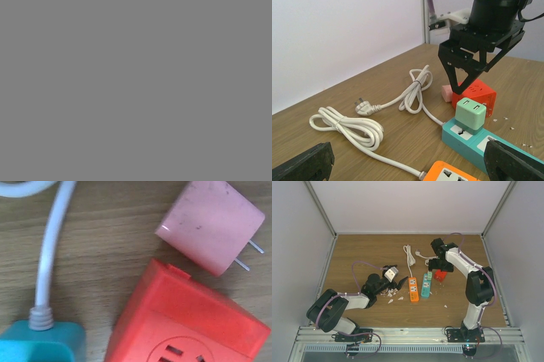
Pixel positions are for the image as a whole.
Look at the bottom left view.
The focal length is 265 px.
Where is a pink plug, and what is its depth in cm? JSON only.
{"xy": [212, 218], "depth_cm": 13.1}
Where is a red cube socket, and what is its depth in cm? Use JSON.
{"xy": [185, 356], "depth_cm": 11.6}
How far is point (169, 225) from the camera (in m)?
0.133
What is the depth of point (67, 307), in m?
0.168
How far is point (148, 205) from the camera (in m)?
0.154
